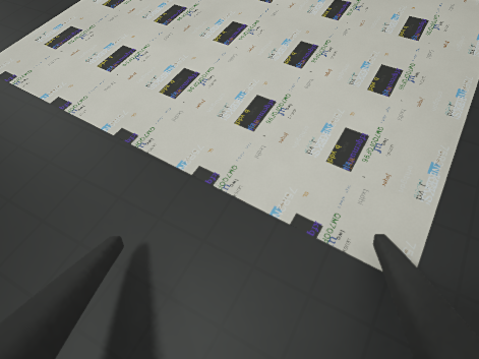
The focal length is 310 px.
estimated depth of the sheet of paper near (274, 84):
0.184m
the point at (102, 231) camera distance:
0.139m
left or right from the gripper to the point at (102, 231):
left
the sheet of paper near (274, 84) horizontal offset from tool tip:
right: 0.009m
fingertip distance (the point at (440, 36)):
0.179m
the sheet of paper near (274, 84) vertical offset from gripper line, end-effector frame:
up: 0.043m
